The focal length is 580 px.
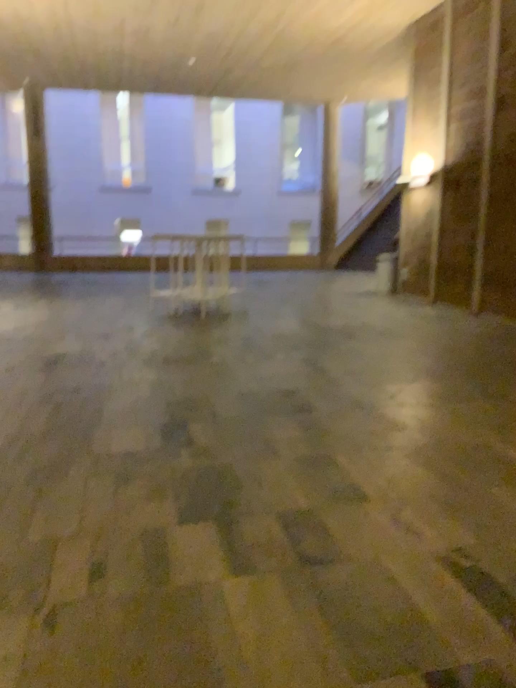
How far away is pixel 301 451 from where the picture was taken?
3.57 meters

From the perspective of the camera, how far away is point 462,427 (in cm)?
400

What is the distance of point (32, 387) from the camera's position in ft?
15.8

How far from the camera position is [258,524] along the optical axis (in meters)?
2.68

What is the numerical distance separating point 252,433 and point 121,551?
5.13 ft

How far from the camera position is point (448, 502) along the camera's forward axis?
9.56ft

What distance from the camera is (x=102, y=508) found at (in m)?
2.83

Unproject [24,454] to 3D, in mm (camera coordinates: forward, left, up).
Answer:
(3504, 1412, -714)

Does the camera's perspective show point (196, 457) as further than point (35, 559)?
Yes

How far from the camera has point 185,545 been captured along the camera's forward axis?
249cm

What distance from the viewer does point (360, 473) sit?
3262mm

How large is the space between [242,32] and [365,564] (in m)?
3.54

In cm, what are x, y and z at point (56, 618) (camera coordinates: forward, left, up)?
(202, 70, -99)

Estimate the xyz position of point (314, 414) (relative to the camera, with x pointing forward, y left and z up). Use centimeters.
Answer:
(427, -43, -57)

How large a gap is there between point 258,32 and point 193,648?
3834 mm

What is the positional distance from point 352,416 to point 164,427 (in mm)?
1355

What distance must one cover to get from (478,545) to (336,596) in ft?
2.51

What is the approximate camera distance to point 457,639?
190 centimetres

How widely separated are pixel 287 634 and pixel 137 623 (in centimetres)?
52
